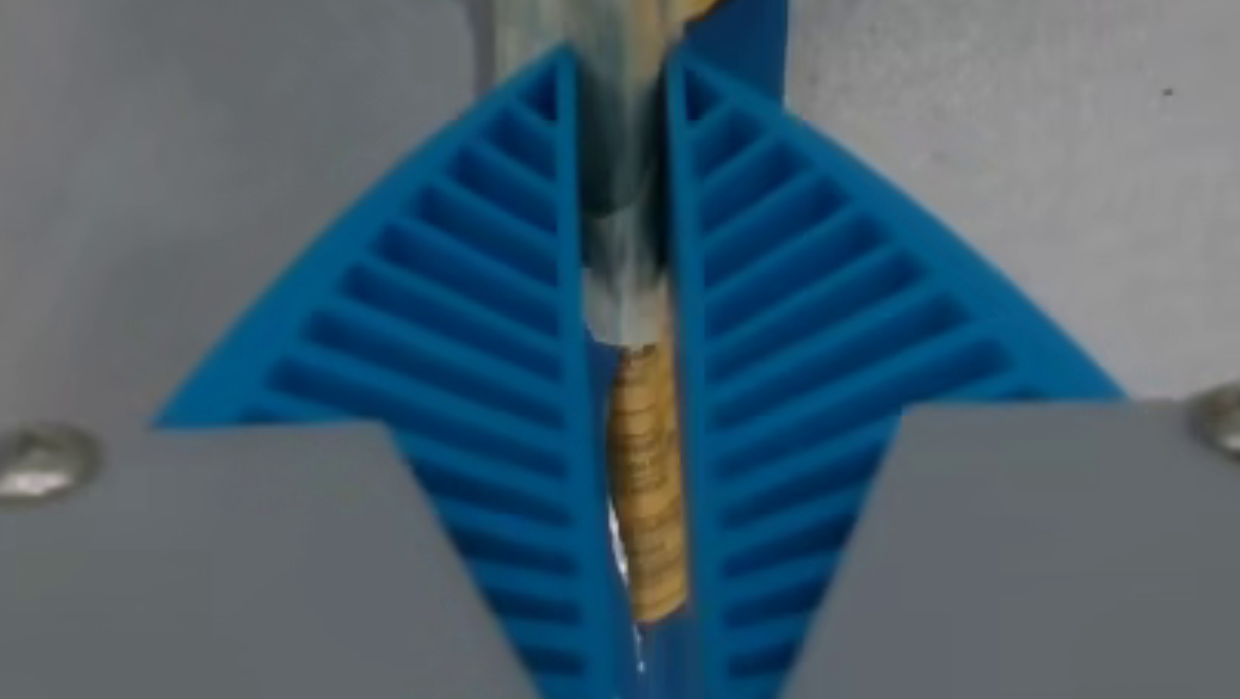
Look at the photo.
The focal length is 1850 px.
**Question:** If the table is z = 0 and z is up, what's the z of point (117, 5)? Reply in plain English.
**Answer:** Its height is 0.000 m.

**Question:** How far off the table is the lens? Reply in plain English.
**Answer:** The camera is at 0.202 m.

